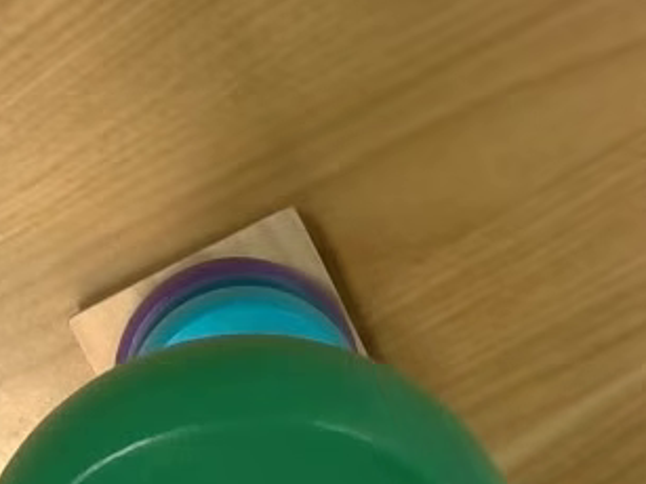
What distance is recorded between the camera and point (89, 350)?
26.1 cm

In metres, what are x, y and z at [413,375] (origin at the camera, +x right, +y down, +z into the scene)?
(0.032, 0.049, 0.300)

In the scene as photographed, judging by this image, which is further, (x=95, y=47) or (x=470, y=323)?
(x=470, y=323)

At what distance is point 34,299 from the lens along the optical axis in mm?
277

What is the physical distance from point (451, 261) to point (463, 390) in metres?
0.047

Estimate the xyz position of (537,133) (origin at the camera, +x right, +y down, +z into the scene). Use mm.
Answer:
(76, -38, 306)

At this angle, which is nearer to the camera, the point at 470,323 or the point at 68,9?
the point at 68,9

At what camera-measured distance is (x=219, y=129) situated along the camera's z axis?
0.941 ft

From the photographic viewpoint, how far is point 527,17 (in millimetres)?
305

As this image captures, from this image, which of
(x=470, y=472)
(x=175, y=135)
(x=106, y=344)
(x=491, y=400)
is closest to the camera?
(x=470, y=472)

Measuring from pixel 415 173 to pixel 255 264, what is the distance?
74 mm

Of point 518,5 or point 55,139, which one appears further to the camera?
point 518,5

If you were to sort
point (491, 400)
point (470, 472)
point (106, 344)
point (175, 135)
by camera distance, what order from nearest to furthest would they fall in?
point (470, 472) → point (106, 344) → point (175, 135) → point (491, 400)

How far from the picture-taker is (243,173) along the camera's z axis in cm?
28.8

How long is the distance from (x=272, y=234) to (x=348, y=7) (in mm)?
85

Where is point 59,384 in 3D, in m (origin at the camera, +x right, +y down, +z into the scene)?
(-0.092, 0.050, 0.278)

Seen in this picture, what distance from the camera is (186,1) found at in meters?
0.285

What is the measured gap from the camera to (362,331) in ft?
0.971

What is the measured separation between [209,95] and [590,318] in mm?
159

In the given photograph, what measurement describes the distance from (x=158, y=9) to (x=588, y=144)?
0.159 metres

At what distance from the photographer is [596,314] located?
31.1 centimetres

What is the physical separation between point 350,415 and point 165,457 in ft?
0.054

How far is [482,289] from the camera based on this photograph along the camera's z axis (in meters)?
0.303
